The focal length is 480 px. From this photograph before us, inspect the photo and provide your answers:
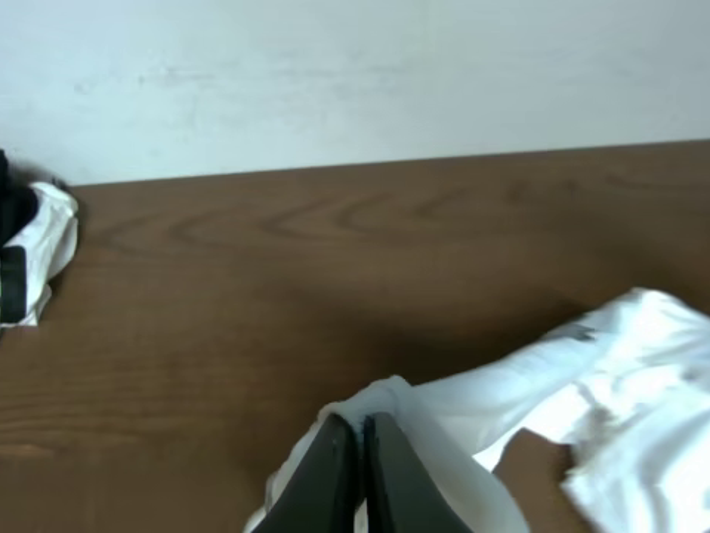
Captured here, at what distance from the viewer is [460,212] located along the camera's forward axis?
0.64m

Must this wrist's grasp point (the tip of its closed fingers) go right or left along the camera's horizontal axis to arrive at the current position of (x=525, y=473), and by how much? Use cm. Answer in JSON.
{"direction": "right", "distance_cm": 15.4}

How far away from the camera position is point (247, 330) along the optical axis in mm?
505

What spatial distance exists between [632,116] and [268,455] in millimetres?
687

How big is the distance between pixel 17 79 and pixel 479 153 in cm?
58.0

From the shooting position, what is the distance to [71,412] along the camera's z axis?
1.447 feet

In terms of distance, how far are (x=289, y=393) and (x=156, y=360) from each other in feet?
0.45

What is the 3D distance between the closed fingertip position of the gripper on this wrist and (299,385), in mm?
388

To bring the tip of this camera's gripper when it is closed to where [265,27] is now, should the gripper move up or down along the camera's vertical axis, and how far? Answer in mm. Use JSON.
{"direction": "up", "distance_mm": 290}

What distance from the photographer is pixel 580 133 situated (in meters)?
0.72

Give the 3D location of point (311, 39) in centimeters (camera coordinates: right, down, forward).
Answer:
(-4.8, -25.3, 53.4)

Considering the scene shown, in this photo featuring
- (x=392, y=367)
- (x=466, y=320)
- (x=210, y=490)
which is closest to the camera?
(x=210, y=490)

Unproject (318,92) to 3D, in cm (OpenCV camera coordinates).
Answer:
(-4.4, -21.2, 58.6)

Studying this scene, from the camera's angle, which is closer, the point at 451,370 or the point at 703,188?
the point at 451,370

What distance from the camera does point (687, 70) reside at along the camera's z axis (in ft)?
2.16

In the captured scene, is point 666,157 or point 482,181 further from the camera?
point 666,157

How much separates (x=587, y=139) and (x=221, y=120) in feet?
1.77

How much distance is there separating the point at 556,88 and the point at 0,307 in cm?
69.9

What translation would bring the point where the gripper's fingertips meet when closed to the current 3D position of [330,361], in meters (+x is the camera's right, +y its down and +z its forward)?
(-0.025, 0.063, 0.393)

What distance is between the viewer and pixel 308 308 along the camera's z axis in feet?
1.73

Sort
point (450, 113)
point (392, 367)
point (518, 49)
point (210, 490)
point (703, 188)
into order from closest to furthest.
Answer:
point (210, 490) < point (392, 367) < point (518, 49) < point (450, 113) < point (703, 188)

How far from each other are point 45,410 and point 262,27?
1.433ft

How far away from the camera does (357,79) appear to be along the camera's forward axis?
0.58m

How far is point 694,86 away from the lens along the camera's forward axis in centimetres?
68.4

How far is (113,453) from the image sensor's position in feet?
1.38

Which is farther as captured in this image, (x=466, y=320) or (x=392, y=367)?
(x=466, y=320)

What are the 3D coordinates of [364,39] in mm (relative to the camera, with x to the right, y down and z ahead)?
(11, -258, 544)
